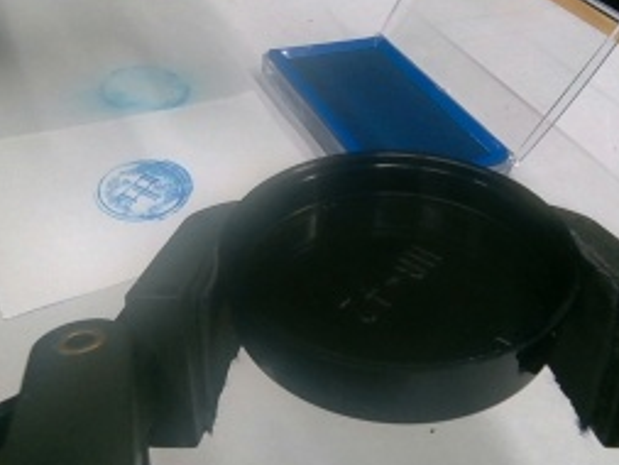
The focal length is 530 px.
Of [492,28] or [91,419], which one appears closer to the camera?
[91,419]

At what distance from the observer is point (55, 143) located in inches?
10.51

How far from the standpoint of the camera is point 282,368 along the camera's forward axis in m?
0.080

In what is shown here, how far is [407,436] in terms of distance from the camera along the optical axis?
0.602ft

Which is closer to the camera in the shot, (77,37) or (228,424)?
(228,424)

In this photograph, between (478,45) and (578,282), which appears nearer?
(578,282)

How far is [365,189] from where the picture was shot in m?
0.132

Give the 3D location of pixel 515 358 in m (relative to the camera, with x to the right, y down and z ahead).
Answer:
(0.030, 0.018, 0.075)

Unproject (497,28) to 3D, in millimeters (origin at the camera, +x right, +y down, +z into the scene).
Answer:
(109, -117, 298)

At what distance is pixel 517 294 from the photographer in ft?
0.320

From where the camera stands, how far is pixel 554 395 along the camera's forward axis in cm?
20.0

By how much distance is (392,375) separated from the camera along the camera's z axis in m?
0.072

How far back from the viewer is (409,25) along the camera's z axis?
34.4 centimetres

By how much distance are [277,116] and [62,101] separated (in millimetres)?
115

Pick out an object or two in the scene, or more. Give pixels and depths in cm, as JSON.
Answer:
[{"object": "lid", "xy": [510, 45], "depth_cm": 29.3}, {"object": "ink pad tray", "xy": [380, 94], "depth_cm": 30.6}, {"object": "cap", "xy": [400, 282], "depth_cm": 10.6}]

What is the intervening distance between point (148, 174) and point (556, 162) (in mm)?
229

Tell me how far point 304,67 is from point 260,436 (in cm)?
21.5

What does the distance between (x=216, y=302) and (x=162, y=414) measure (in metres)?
0.018
